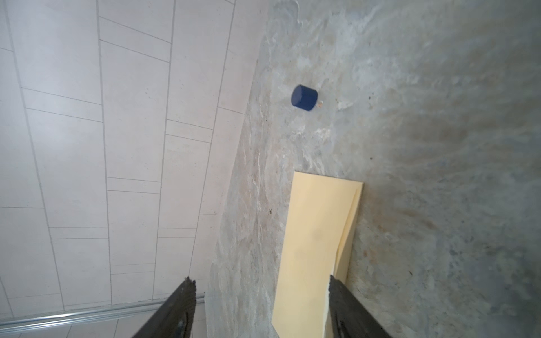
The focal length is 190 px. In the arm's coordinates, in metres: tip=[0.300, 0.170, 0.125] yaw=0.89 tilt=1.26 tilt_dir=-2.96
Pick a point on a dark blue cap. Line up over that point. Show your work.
Dark blue cap: pixel (305, 95)
Where the gripper would land: (403, 268)
Offset right in the picture ~ -0.079 m
Offset up in the picture ~ 0.178 m
Picture right, in the arm's axes = (cos(yaw), sin(yaw)) = (cos(0.89), sin(0.89)) = (0.629, 0.777)
Picture up, in the arm's axes = (-sin(yaw), cos(yaw)) = (-0.777, 0.629)
Move = offset right * picture right + offset up * picture up = -0.079 * (0.629, 0.777) + 0.178 * (-0.777, 0.629) = (-0.188, 0.051) m
Target = tip + move = (0.300, 0.170) + (-0.188, 0.051) = (0.112, 0.221) m
Length of the move = sqrt((-0.188)**2 + 0.051**2) = 0.195 m
Lined up before the move (within 0.02 m)? 0.195 >= 0.02, so no
